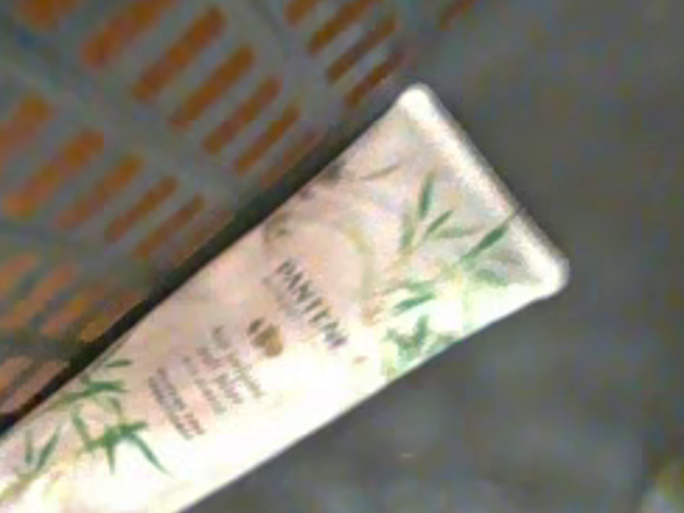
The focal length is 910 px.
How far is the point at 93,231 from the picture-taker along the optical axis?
22.6cm

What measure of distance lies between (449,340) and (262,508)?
85mm

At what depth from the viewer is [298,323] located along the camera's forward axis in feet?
0.877

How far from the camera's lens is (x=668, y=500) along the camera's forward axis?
260 mm

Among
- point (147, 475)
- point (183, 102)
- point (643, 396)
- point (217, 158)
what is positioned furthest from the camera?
point (643, 396)

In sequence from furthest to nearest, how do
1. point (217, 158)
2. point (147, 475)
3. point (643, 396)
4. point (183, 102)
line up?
point (643, 396) > point (147, 475) > point (217, 158) > point (183, 102)

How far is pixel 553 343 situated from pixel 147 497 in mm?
133

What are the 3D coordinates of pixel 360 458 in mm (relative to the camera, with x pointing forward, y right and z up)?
(294, 5, -65)

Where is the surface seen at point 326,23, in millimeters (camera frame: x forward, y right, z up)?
(221, -4, 56)

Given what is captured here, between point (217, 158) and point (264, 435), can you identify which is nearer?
point (217, 158)

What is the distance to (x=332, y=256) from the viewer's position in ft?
0.896

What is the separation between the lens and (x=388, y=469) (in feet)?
0.962

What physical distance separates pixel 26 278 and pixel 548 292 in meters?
0.155

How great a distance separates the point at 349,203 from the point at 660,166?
0.318 ft

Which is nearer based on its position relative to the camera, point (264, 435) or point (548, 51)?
point (264, 435)

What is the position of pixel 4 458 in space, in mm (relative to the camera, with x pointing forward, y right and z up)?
(267, -102, -61)

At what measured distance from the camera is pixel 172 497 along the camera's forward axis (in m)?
0.268

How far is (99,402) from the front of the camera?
0.878 ft

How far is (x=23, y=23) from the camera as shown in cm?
14.4

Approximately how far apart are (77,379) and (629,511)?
0.175 metres

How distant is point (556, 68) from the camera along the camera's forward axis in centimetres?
29.2
